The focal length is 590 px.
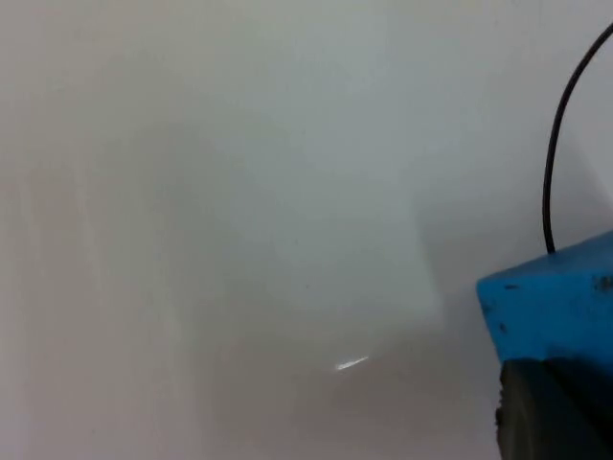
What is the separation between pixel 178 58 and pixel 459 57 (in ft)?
0.243

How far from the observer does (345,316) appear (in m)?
0.143

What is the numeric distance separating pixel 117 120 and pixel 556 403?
0.111m

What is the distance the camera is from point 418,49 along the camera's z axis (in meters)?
0.158

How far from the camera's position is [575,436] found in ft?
0.283

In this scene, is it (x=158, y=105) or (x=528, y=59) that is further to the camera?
(x=528, y=59)

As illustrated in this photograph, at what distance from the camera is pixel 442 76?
0.158m

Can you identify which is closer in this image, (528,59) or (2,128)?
(2,128)

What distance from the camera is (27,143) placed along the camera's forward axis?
0.136 metres

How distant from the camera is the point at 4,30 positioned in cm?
13.9

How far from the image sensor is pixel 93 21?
0.143 m

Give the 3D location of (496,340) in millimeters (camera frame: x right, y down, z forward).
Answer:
(45, 24, 144)

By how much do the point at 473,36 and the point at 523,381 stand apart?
0.098 meters

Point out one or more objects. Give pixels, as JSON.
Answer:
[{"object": "blue cube", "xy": [556, 302]}]

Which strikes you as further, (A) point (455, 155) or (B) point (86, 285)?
(A) point (455, 155)

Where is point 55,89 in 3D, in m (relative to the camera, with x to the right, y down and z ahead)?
(-0.060, -0.035, 0.139)

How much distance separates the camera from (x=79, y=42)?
5.57 inches

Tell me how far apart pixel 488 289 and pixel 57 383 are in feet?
0.331
